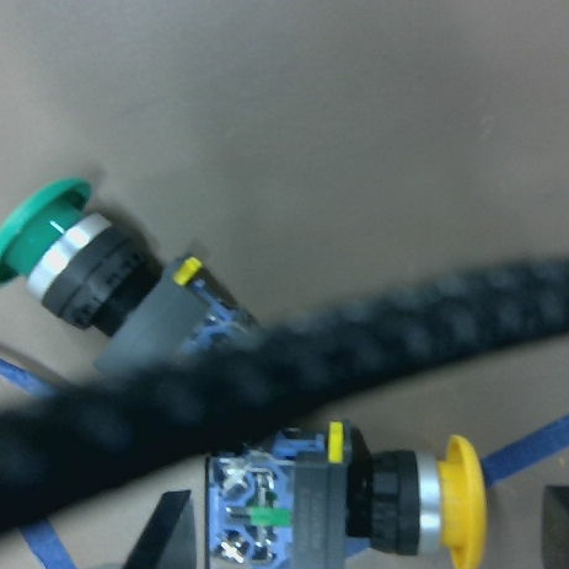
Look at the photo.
### how far to the green-capped push-button near (84, 277) from the fingertips
Measure in inches.
The gap is 3.9 inches.

### How far should you strafe to line up with the yellow-capped push-button near (347, 504) in inches?
0.2 inches left, roughly.

